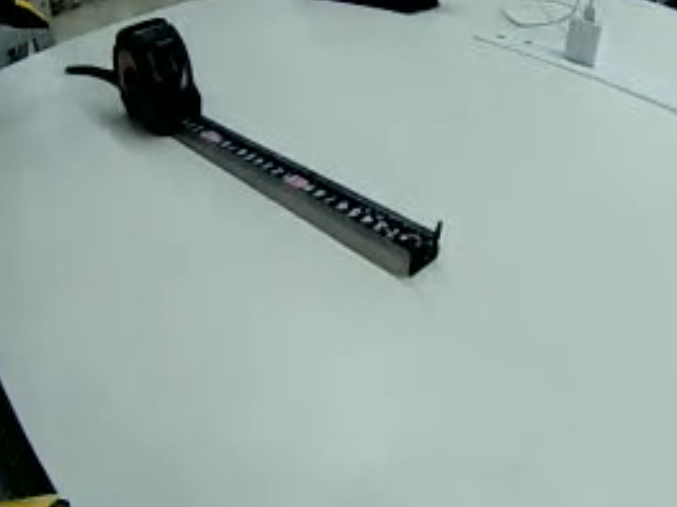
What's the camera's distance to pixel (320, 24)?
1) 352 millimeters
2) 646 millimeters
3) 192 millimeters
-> 2)
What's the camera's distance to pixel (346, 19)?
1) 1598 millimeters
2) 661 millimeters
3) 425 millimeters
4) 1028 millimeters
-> 2)
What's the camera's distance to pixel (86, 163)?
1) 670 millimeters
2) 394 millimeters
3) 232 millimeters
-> 2)
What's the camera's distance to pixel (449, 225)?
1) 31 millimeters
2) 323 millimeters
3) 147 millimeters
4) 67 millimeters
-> 2)
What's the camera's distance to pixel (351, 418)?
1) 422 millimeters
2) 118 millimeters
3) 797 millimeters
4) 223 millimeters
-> 4)
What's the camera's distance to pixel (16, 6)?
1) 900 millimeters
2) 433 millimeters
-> 2)
